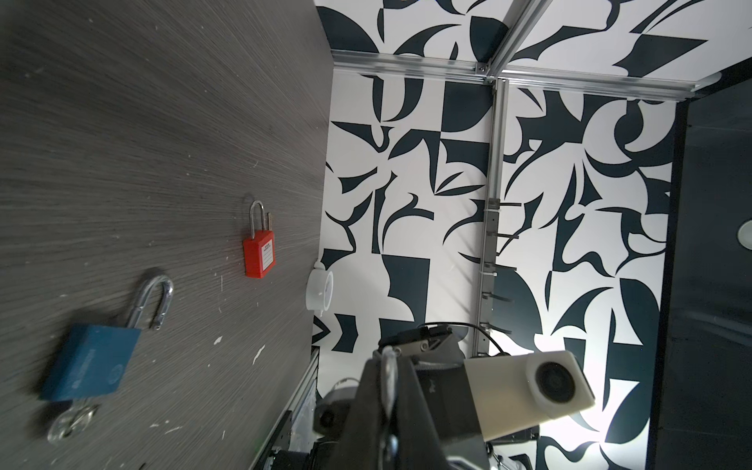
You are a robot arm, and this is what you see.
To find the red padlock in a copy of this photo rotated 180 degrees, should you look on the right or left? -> right
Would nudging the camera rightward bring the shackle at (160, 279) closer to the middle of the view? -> no
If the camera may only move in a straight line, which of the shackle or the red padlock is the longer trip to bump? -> the red padlock
